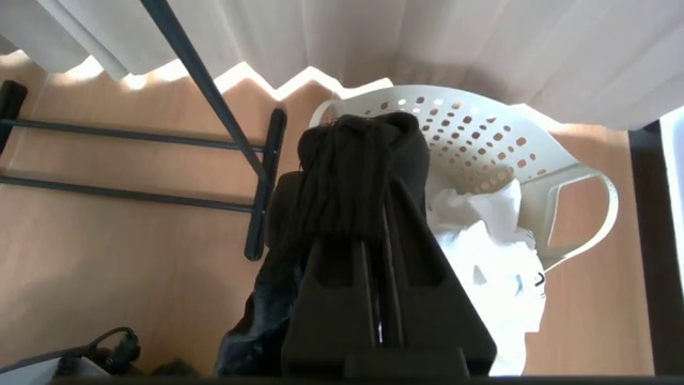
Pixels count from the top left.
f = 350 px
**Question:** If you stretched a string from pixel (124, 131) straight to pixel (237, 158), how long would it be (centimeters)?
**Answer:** 32.7 centimeters

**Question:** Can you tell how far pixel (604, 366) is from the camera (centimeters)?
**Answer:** 78.4 centimeters

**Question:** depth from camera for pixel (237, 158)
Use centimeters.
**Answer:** 92.7 centimeters

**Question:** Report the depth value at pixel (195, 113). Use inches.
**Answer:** 38.1 inches

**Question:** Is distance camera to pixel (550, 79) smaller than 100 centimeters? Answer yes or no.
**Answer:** yes

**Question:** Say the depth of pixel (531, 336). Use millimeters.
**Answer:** 798 millimeters

